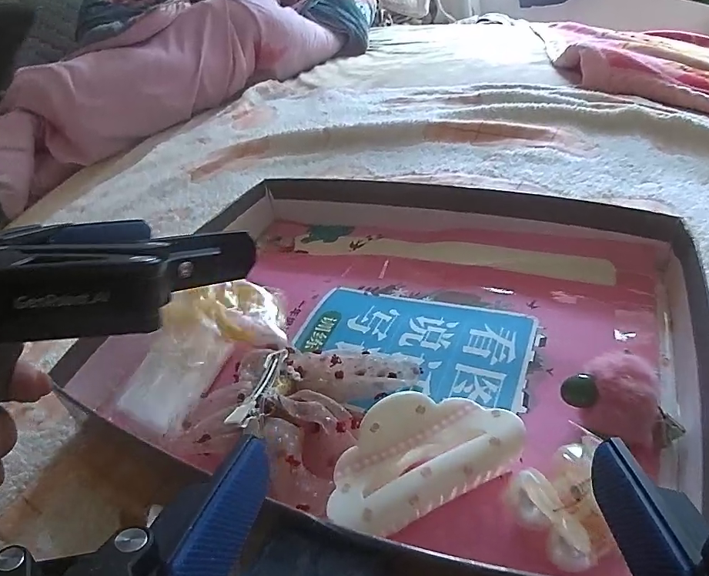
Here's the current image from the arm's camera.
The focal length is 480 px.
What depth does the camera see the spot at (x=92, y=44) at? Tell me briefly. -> Maybe 27.2 in.
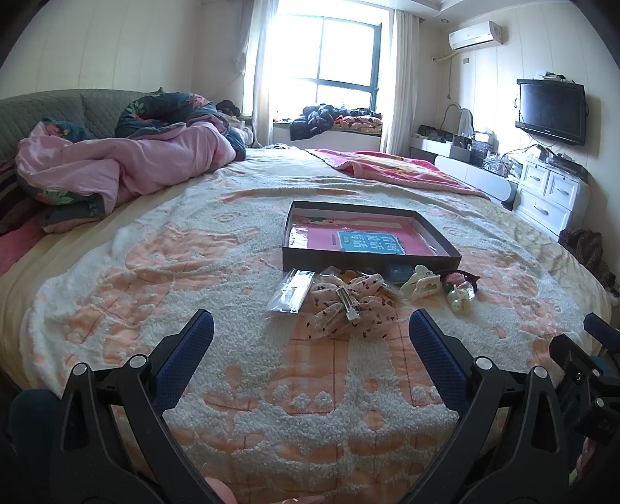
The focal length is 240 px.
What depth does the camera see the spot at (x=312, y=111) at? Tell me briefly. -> Maybe 108.3 in.
